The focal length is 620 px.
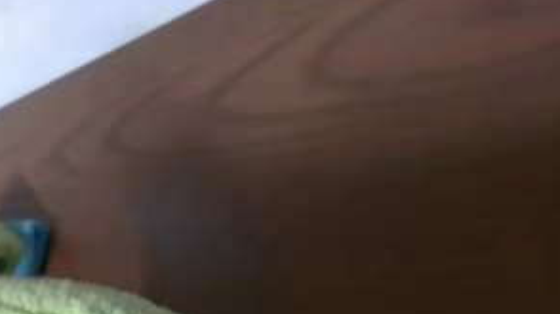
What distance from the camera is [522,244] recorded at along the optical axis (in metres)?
0.288

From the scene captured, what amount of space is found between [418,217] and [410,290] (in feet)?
0.121

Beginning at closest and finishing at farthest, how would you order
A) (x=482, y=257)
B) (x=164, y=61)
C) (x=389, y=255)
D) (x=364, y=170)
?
(x=482, y=257) < (x=389, y=255) < (x=364, y=170) < (x=164, y=61)

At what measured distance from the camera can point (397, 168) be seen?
13.47 inches

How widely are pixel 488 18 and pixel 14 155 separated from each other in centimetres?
48.7

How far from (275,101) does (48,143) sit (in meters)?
0.285

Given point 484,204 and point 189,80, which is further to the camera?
point 189,80

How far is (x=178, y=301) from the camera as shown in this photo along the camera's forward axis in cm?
39.2

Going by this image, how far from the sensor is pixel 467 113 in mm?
332

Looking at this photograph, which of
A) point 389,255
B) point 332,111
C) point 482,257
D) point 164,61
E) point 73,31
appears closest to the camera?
point 482,257

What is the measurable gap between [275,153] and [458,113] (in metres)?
0.113

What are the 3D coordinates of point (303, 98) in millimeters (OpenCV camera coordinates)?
(13, -37, 405)

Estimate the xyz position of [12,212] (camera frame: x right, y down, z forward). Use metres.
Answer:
(-0.267, 0.054, 0.582)

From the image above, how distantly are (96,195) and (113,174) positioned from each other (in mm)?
24

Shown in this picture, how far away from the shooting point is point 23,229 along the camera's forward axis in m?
0.512

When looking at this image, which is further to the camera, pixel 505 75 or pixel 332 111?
pixel 332 111

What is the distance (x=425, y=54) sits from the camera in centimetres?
36.3

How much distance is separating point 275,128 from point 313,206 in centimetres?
6.9

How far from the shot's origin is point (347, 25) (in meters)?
0.409

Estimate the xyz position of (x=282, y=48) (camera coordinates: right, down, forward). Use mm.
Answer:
(0, -74, 439)

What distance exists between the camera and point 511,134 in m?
0.313

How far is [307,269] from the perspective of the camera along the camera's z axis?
34.6 centimetres

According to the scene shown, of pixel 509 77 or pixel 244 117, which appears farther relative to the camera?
pixel 244 117
